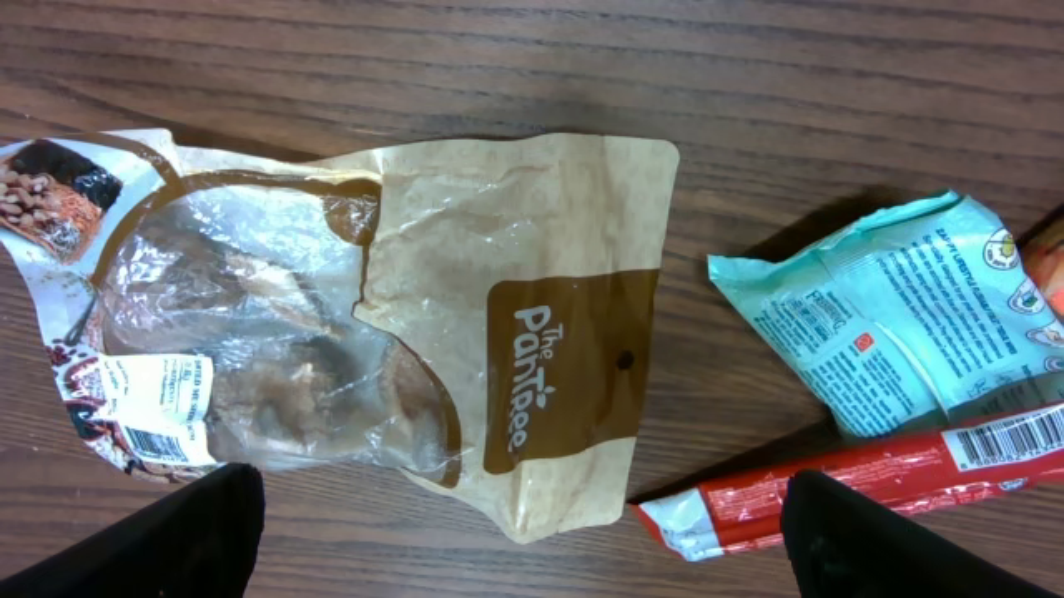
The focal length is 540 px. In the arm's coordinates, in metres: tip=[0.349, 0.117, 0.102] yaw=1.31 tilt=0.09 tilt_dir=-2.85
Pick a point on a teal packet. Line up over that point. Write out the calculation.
Teal packet: pixel (903, 314)
Where the gripper would land: (540, 318)
Error right in the image ≈ 0.110 m
Error up in the image ≈ 0.006 m
Image right, in the arm's axes = (cos(yaw), sin(yaw)) = (cos(1.31), sin(1.31)) = (0.258, 0.966)
Image up, in the arm's axes = (-sin(yaw), cos(yaw)) = (-0.966, 0.258)
Move = error right × image right + error up × image up = 0.110 × (0.258, 0.966) + 0.006 × (-0.966, 0.258) = (0.023, 0.108) m
New position = tip + move = (0.349, 0.117) + (0.023, 0.108) = (0.372, 0.225) m
Distance to move = √(0.023² + 0.108²) = 0.110 m
Lined up already (within 0.02 m)? 0.110 ≥ 0.02, so no
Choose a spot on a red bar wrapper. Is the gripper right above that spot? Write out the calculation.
Red bar wrapper: pixel (925, 472)
Where the gripper would land: (540, 318)
Error right in the image ≈ 0.128 m
Error up in the image ≈ -0.050 m
Image right, in the arm's axes = (cos(yaw), sin(yaw)) = (cos(1.31), sin(1.31)) = (0.258, 0.966)
Image up, in the arm's axes = (-sin(yaw), cos(yaw)) = (-0.966, 0.258)
Move = error right × image right + error up × image up = 0.128 × (0.258, 0.966) + (-0.050) × (-0.966, 0.258) = (0.081, 0.111) m
New position = tip + move = (0.349, 0.117) + (0.081, 0.111) = (0.430, 0.228) m
Distance to move = √(0.081² + 0.111²) = 0.137 m
Lined up (within 0.02 m)? 0.137 ≥ 0.02, so no
